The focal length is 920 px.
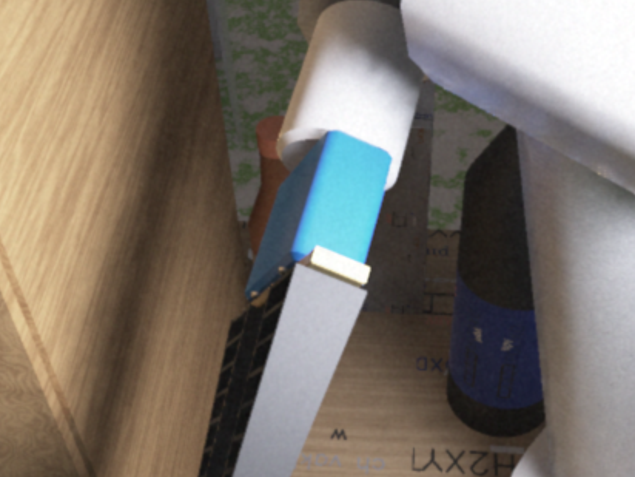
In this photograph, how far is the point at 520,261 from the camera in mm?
608

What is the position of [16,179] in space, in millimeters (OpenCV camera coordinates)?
(-111, -22, 338)

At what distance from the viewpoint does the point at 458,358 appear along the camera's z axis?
2.355 ft

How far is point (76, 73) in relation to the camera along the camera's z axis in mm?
401

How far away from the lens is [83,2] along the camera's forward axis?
411 mm

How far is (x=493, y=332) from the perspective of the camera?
0.664 meters

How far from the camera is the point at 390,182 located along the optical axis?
0.355 m

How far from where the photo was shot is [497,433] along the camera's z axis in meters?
0.744

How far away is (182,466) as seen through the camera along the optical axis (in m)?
0.614

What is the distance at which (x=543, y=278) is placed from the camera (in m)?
0.353

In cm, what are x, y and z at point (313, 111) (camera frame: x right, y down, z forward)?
(-0.1, -4.6, 34.0)
